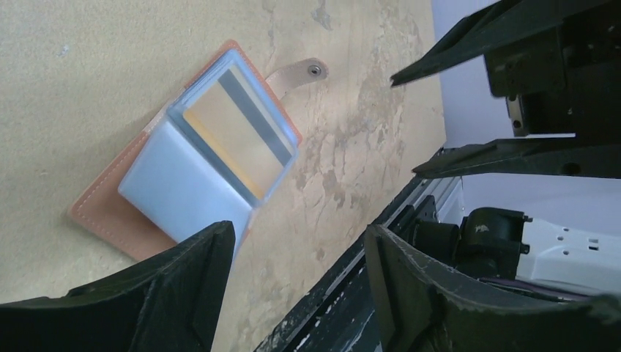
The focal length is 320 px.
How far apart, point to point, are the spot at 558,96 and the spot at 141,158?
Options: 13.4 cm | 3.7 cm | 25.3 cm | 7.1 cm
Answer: 25.3 cm
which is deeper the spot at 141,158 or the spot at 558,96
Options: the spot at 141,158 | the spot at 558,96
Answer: the spot at 558,96
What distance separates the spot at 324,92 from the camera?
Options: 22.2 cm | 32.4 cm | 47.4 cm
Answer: 32.4 cm
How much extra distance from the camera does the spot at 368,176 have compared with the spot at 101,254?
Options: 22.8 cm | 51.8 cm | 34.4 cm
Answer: 22.8 cm
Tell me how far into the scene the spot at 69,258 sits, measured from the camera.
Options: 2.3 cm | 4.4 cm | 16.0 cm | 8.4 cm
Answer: 16.0 cm
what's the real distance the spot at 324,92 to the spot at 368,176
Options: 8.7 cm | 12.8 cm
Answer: 12.8 cm
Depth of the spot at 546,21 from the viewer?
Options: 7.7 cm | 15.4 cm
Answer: 15.4 cm
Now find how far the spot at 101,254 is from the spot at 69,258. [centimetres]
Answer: 1.4 cm.
